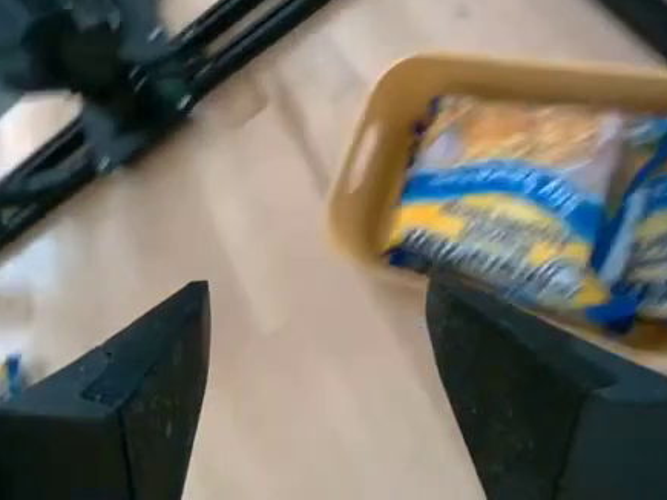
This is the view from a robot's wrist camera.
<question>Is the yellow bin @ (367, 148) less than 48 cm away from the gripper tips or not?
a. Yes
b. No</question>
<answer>a</answer>
